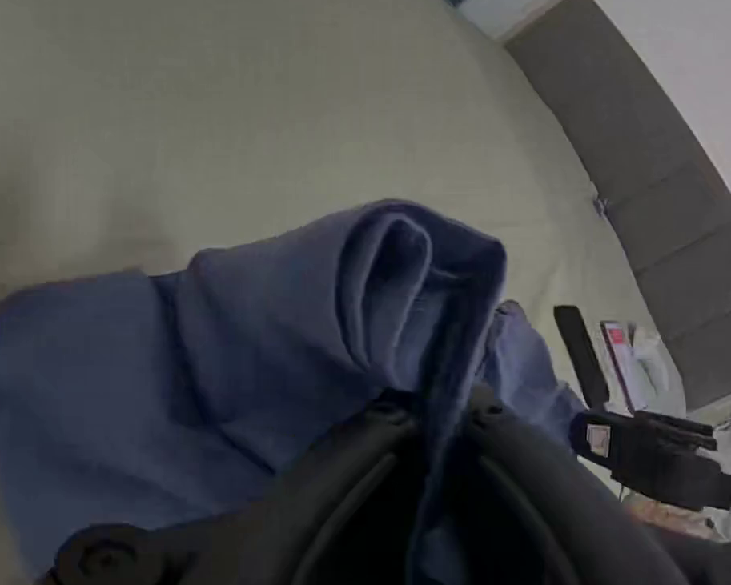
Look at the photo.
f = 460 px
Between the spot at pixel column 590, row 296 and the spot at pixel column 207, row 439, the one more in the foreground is the spot at pixel column 207, row 439.
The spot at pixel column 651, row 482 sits twenty-seven centimetres from the camera.
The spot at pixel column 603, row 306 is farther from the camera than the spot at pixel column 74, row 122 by forty-five centimetres.
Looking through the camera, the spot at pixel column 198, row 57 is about thirty-one centimetres away.
